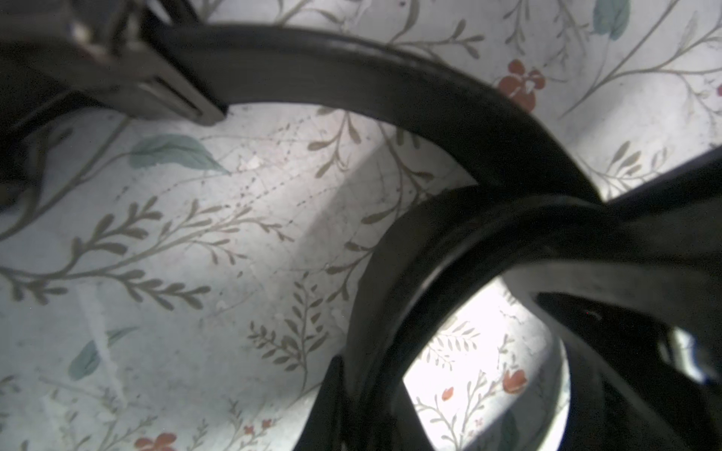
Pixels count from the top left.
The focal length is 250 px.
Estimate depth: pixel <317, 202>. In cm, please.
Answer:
8.7
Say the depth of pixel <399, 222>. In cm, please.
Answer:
9.0
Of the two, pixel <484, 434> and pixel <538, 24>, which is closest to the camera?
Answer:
pixel <538, 24>
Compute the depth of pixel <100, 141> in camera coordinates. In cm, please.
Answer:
7.3
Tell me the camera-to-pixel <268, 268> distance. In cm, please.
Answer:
8.7
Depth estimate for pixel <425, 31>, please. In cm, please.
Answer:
8.5
